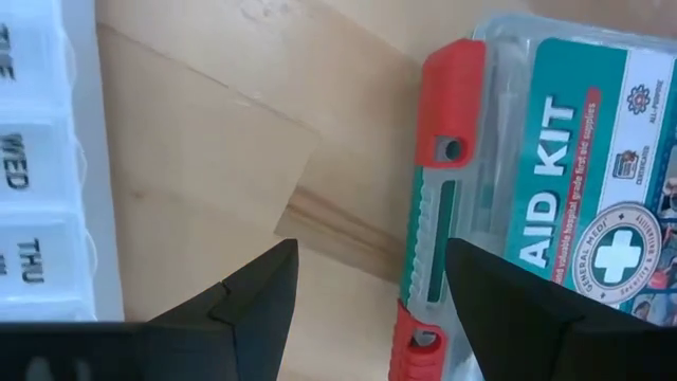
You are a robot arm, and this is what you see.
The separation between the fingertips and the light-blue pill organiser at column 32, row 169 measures 9.7 cm.
